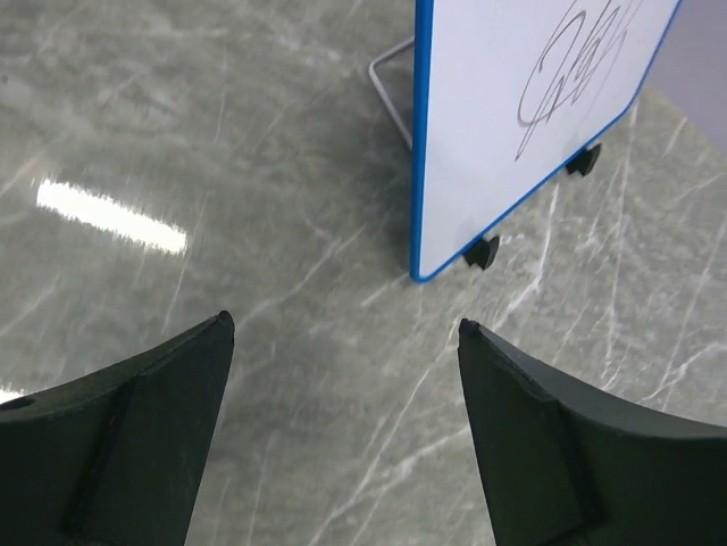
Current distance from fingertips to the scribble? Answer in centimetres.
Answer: 25.4 cm
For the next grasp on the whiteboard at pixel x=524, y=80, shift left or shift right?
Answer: Right
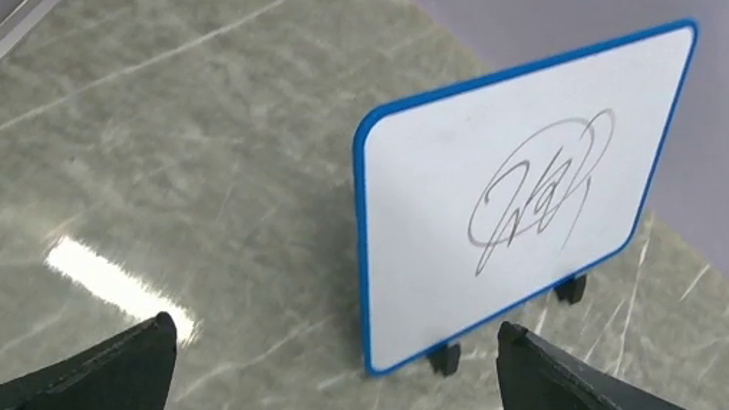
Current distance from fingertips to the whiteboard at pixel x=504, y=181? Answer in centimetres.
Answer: 26.6 cm
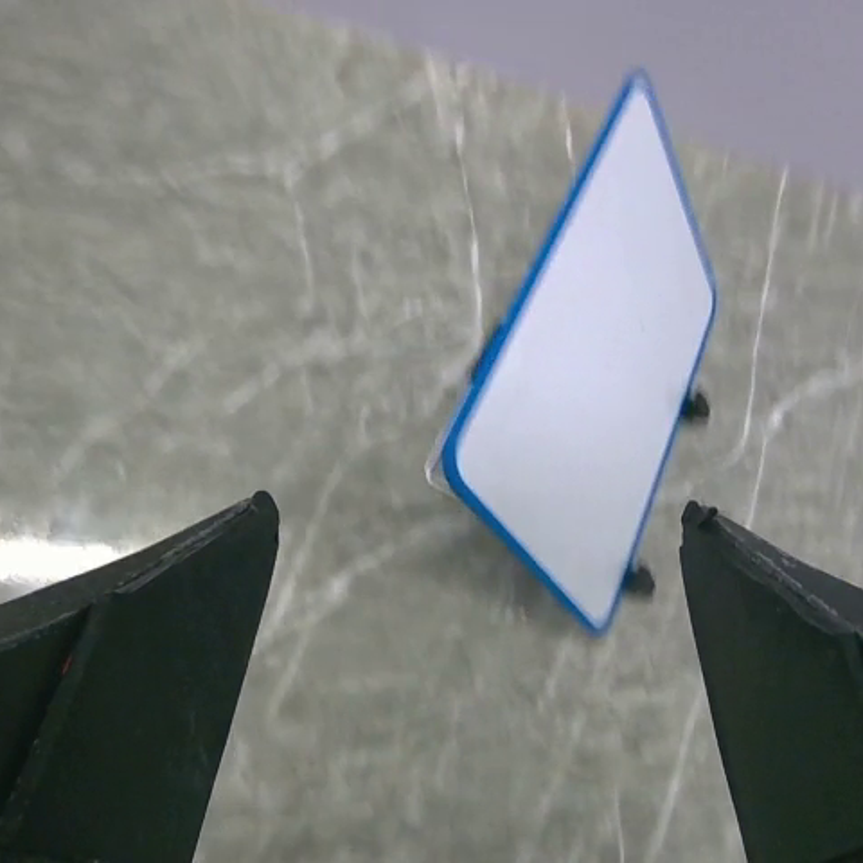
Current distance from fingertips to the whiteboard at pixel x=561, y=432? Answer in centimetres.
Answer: 24.4 cm
